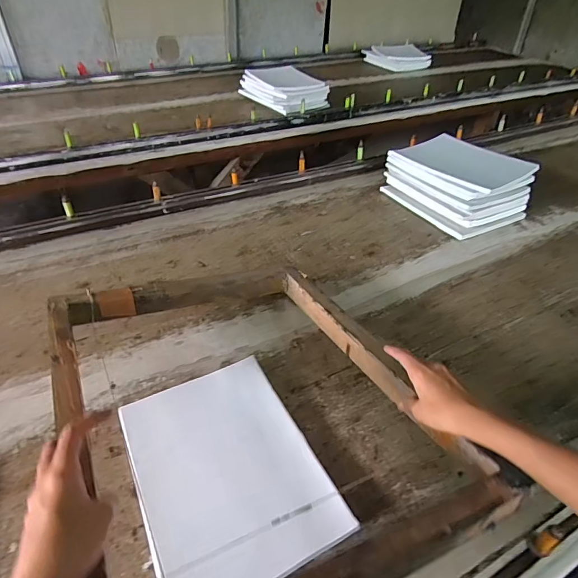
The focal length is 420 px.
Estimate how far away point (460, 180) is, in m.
0.954
